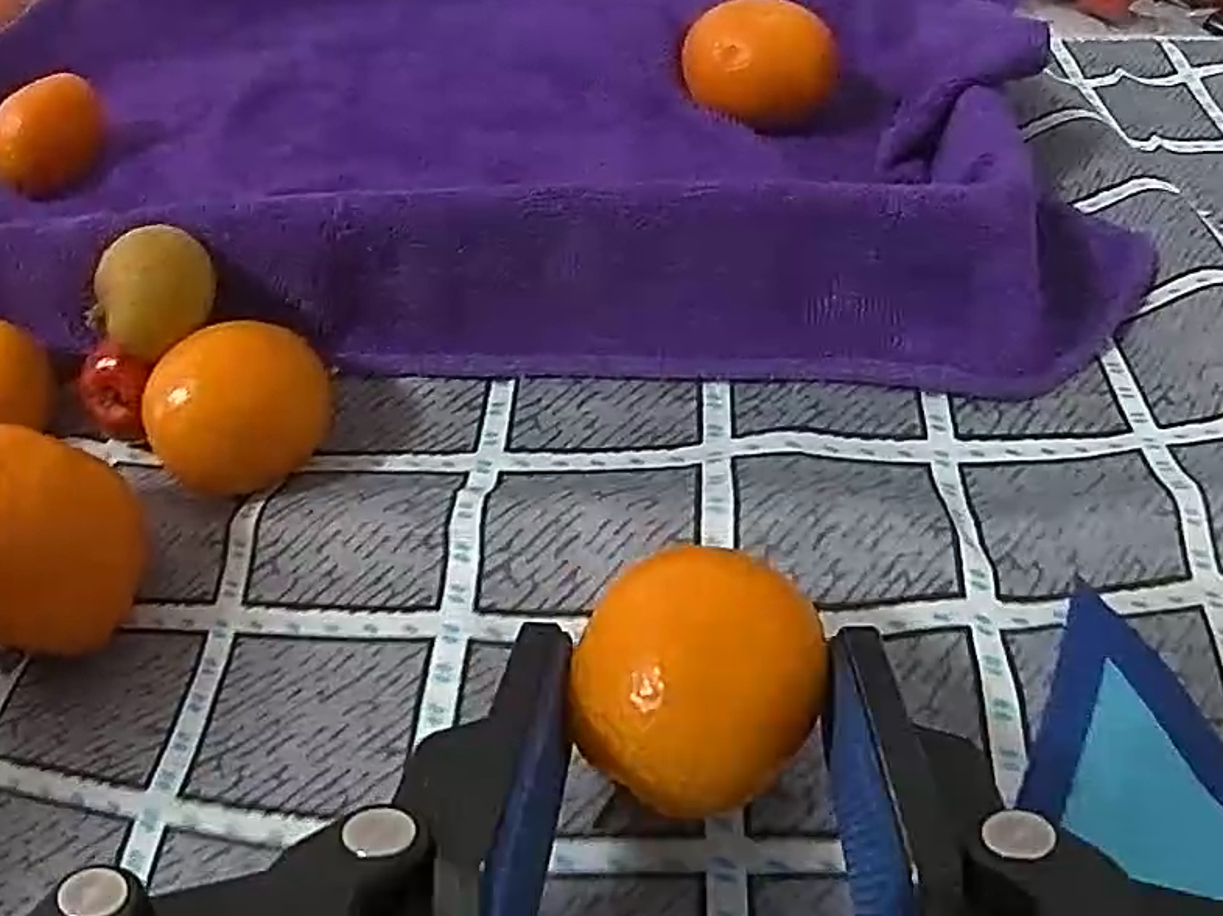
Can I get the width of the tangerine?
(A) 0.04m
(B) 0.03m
B
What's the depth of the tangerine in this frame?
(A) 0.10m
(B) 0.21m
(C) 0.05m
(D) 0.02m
A
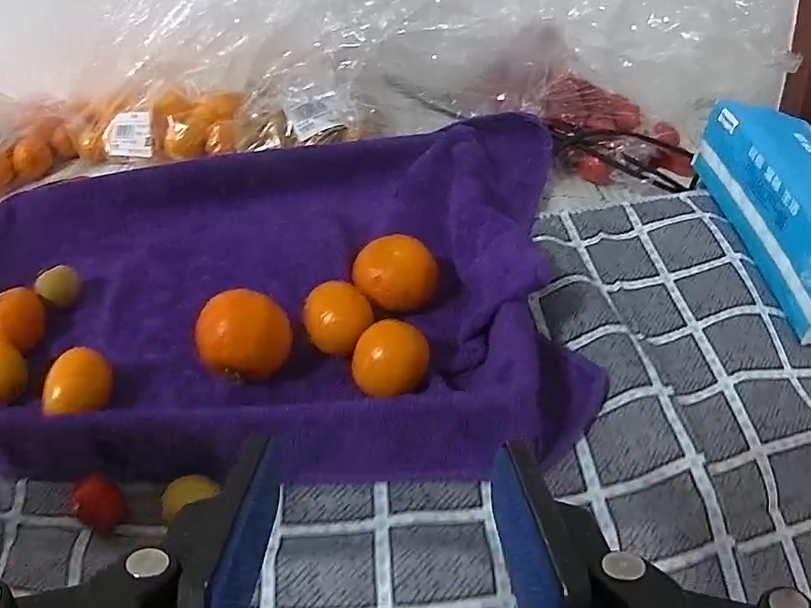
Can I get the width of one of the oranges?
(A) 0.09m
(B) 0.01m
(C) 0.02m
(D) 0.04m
D
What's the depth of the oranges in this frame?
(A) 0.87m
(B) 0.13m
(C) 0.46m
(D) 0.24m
D
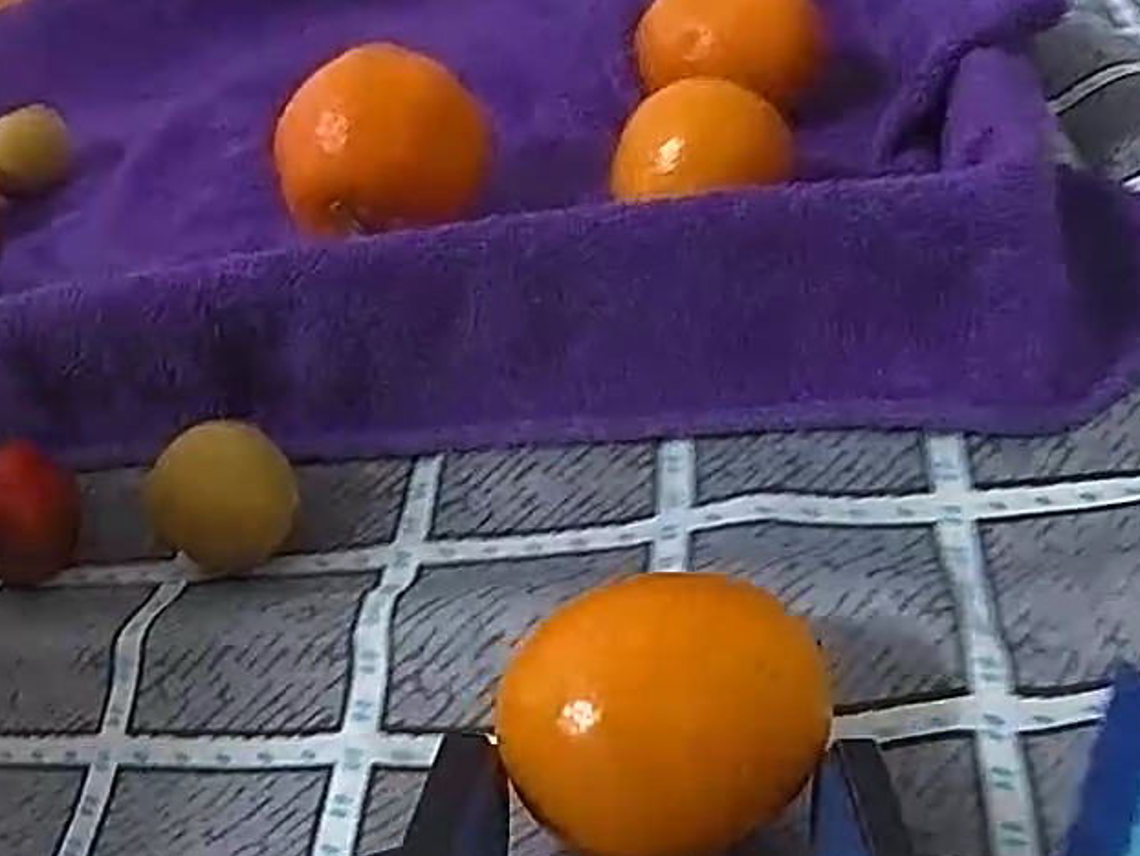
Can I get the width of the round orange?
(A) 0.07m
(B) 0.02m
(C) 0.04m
C
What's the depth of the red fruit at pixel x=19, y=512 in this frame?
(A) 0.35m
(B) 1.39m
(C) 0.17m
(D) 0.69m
C
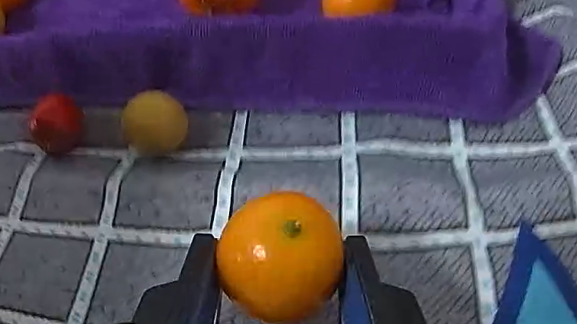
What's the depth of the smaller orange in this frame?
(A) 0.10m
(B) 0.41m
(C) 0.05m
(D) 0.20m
A
